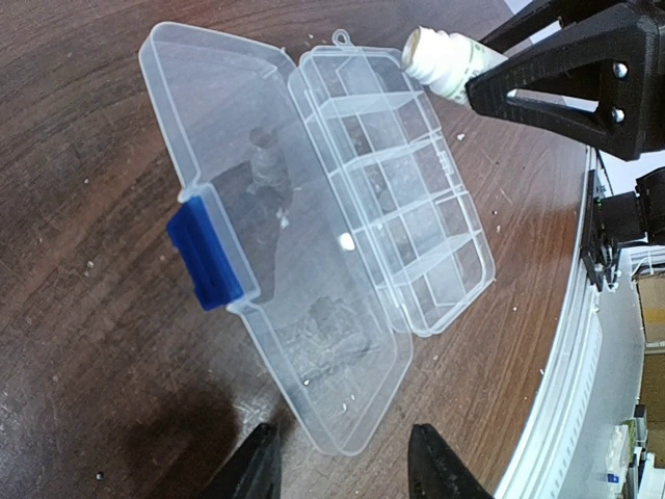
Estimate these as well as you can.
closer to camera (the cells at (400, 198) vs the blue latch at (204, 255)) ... the blue latch
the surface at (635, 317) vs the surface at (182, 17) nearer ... the surface at (182, 17)
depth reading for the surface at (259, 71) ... 12.2 cm
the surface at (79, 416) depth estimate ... 7.5 cm
